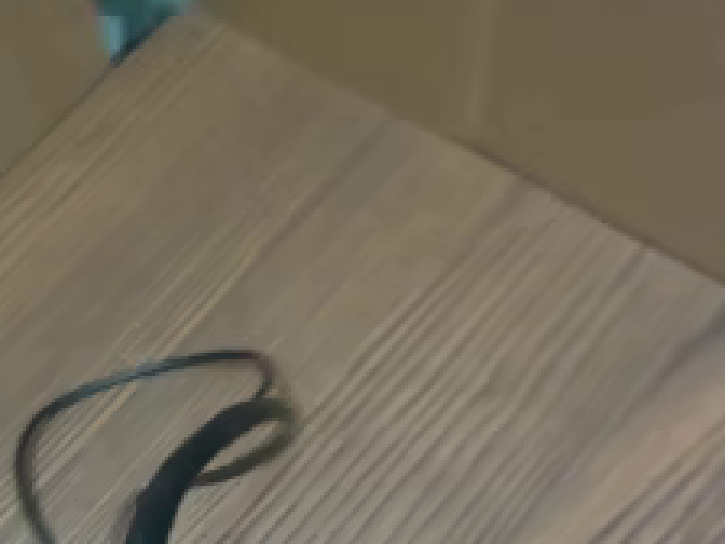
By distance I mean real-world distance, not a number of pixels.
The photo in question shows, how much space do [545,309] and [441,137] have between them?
12.5 centimetres

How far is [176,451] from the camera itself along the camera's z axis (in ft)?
1.68

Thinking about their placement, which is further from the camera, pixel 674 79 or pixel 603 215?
pixel 603 215

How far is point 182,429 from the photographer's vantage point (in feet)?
1.78

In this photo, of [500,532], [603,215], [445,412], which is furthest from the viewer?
[603,215]

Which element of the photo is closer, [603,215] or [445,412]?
[445,412]

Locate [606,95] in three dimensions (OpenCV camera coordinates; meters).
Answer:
(0.111, -0.081, 0.546)

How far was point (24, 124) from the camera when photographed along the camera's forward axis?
2.095 ft

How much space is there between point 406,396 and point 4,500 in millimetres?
216

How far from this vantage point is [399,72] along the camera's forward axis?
24.78 inches

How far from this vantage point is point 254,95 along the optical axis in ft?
2.18

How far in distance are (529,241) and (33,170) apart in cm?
29.6

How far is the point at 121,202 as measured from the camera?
2.051 feet

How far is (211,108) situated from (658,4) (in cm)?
27.3

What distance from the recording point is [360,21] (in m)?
0.62

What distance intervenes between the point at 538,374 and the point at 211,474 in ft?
0.56

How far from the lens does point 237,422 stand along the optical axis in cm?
54.2

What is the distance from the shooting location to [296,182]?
628 mm

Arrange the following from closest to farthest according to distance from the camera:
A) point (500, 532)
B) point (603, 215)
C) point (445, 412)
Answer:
1. point (500, 532)
2. point (445, 412)
3. point (603, 215)

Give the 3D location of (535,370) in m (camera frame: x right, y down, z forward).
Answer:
(0.084, 0.051, 0.559)

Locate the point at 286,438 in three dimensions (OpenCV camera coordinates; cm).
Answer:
(-3.9, 8.6, 54.0)

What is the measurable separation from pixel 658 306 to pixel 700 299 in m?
0.02
